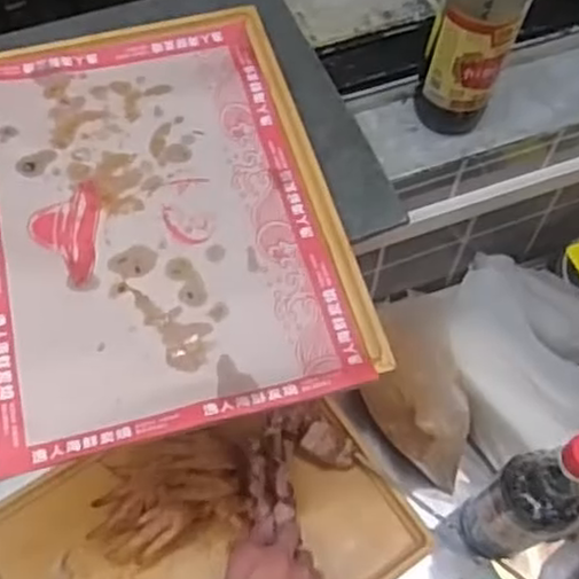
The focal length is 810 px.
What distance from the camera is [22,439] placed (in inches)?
20.34

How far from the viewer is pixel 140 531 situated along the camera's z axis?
0.714m

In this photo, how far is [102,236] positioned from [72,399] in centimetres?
13.4

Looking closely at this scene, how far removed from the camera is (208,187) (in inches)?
24.91

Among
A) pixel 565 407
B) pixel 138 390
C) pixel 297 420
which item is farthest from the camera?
pixel 297 420

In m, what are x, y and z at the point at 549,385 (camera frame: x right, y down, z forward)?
(0.221, 0.081, 0.710)

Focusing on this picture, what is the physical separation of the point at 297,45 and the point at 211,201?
7.50 inches

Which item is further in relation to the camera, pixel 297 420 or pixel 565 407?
pixel 297 420

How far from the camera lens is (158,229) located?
61.1 cm

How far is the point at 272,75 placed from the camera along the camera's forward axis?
2.252 ft

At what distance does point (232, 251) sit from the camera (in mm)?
606

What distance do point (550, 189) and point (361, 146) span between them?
248mm

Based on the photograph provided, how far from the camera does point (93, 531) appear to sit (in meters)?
0.733

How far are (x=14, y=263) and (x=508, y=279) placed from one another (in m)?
0.417

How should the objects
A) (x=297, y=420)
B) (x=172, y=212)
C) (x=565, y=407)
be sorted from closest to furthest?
(x=172, y=212) → (x=565, y=407) → (x=297, y=420)

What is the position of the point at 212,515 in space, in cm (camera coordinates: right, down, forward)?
(-6.9, 19.9, 72.4)

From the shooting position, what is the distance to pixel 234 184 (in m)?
0.637

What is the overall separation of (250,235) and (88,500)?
306 millimetres

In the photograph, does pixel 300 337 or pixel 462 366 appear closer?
pixel 300 337

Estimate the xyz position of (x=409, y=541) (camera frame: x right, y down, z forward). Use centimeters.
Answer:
(10.8, 22.8, 75.6)

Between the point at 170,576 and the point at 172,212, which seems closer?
the point at 172,212

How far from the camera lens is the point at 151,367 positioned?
0.555m

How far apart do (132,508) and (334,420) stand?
0.209m
